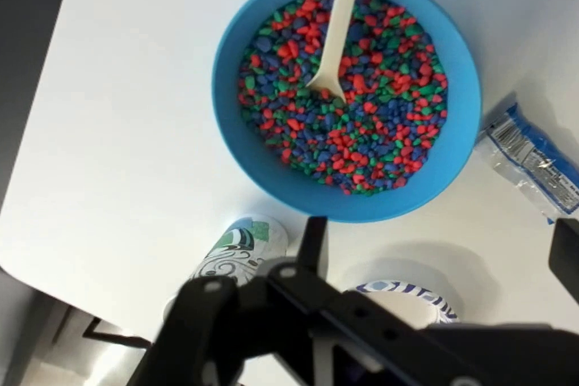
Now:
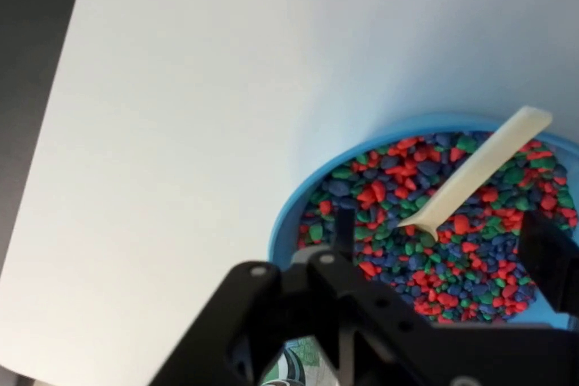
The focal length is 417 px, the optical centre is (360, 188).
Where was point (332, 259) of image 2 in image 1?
on the gripper
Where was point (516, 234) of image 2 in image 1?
[406, 99]
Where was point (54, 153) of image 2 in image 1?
[64, 46]
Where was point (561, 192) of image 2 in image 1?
[433, 60]
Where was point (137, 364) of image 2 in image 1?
[122, 267]
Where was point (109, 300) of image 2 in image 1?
[101, 194]
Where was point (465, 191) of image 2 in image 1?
[342, 26]
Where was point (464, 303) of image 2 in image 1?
[372, 162]
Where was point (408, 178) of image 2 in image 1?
[314, 38]
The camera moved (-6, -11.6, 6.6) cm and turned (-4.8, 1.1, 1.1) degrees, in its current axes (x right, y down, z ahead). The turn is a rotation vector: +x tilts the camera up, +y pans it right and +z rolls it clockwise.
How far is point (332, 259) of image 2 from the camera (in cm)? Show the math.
Match in image 1: it moves with the camera, so can't triangulate
Depth by eye ~ 12.1 cm
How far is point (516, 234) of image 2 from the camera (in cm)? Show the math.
Match in image 1: (406, 99)
Lens distortion: small
With the camera's turn undone = (406, 99) rotated by (4.8, -1.1, -1.1) degrees = (397, 61)
Disparity in y = 61 - 234 = -173 px
Pixels from centre = 61 - 188 = -127 px
Depth = (focal length * move down - pixels from centre * move ahead) / disparity = (417 * (-11.6) - (-127) * 6.6) / (-173) = (-4837.2 - (-838.2)) / (-173) = -3999 / (-173) = 23.1 cm
